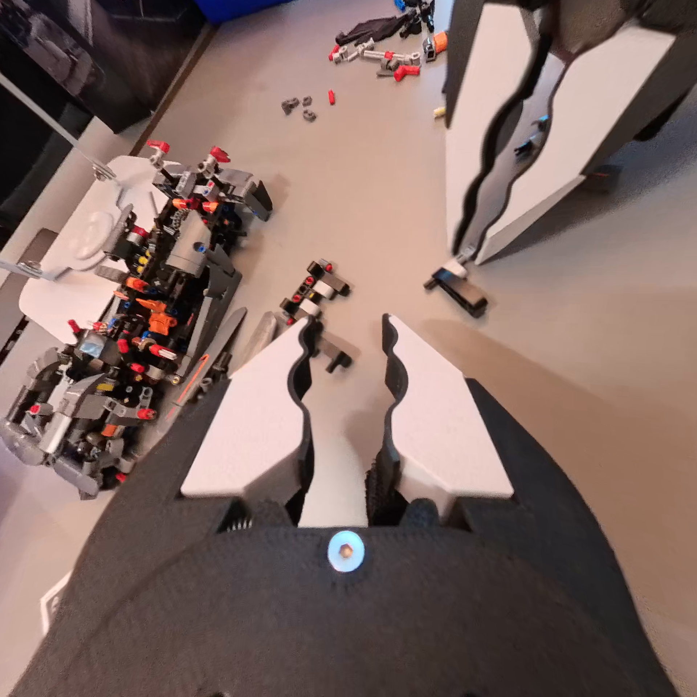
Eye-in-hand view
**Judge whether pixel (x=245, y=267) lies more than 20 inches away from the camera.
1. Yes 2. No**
2.

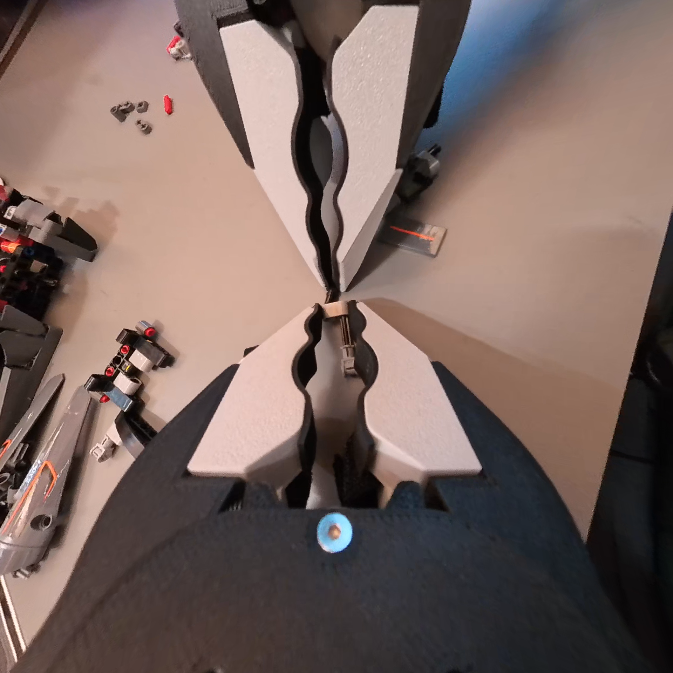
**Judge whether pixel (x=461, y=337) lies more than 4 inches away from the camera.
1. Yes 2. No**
1.

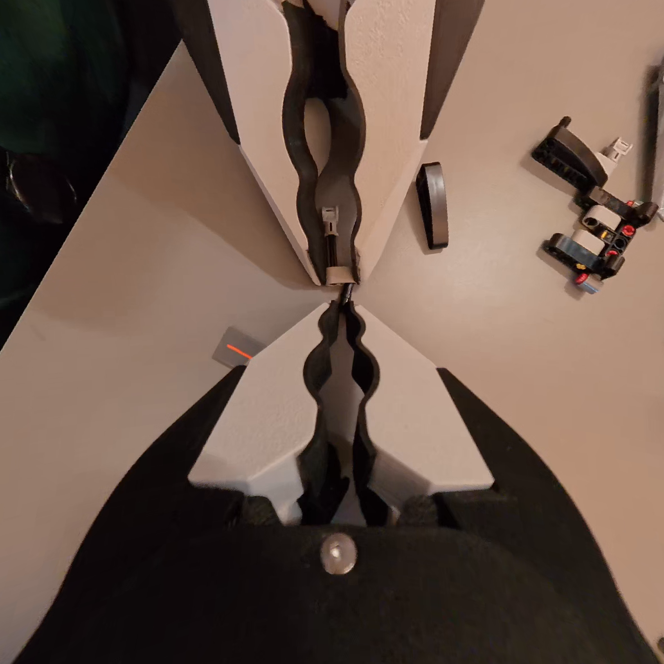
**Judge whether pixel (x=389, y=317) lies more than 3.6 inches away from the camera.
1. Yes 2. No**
1.

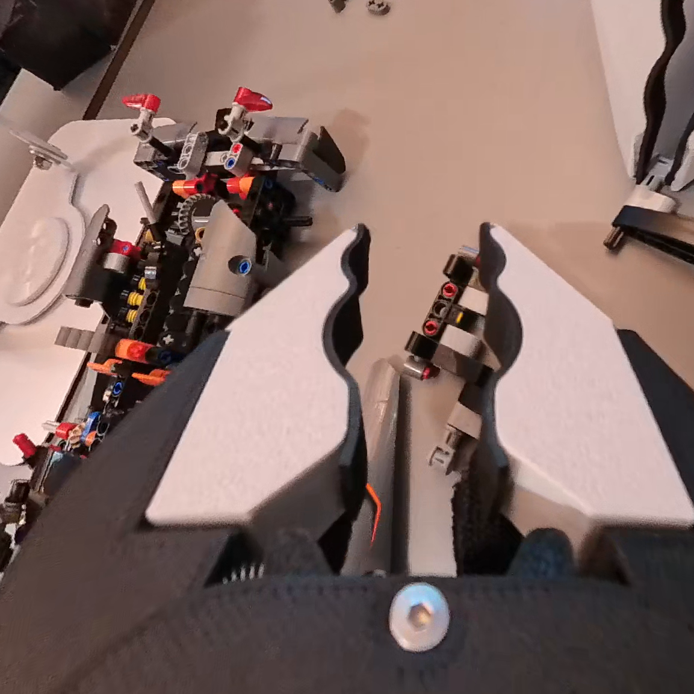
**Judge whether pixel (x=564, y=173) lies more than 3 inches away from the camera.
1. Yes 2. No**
1.

